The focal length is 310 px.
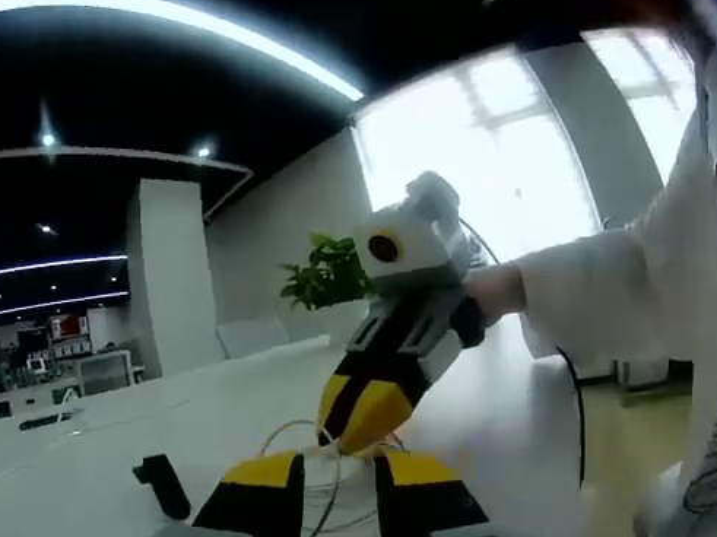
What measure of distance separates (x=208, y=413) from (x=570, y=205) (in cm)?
214.2

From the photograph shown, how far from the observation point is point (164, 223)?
2.413 m

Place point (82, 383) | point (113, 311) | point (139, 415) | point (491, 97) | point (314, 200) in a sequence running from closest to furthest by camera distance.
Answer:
point (139, 415)
point (82, 383)
point (491, 97)
point (314, 200)
point (113, 311)

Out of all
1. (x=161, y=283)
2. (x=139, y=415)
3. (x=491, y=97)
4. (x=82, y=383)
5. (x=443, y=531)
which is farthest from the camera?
(x=161, y=283)

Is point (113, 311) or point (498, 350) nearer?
point (498, 350)

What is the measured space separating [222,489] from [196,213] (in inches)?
123.49

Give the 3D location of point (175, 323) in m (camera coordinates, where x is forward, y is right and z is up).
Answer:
(2.282, -1.553, -0.431)

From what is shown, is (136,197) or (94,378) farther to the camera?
(136,197)

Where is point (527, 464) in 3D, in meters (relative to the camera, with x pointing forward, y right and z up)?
(0.138, 0.106, -0.112)

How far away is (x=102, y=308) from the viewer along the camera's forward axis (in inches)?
152.15

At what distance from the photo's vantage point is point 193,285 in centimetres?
251.7

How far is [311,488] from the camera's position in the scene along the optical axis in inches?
6.25

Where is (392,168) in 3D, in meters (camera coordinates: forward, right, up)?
(2.380, 0.274, 0.801)

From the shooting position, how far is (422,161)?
87.61 inches

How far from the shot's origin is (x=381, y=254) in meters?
0.234

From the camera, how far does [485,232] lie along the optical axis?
6.551 feet

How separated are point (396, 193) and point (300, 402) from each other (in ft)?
7.137

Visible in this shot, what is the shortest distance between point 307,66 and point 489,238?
167.8 centimetres

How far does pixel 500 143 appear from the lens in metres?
1.881

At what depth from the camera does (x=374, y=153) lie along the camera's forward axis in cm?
246.4

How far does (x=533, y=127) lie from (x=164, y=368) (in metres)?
3.333

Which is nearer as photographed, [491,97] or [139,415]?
[139,415]

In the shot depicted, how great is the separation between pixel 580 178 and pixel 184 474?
226.5 cm
